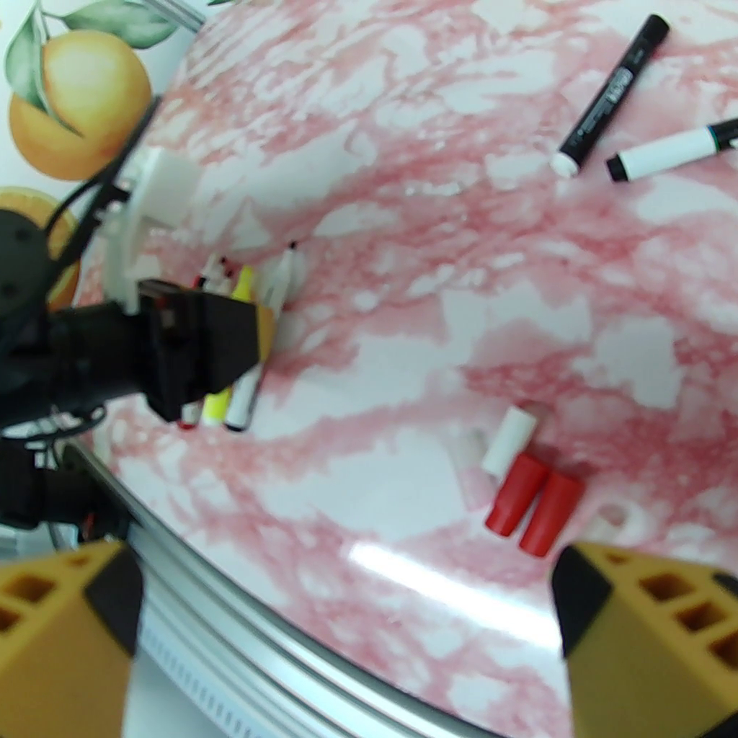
Query: Identify whether the yellow pen at pixel 211,416 is left or right of the gripper in the image.
Result: For the yellow pen at pixel 211,416, it's left.
Query: Fingertips: closer than 10 in to the white cap at pixel 515,432? Answer yes or no.
Result: Yes
Query: How far in front of the tool tip does the yellow pen at pixel 211,416 sit along the approach axis, ignoring sideways offset in inches? Round it.
Result: Around 9 in forward.
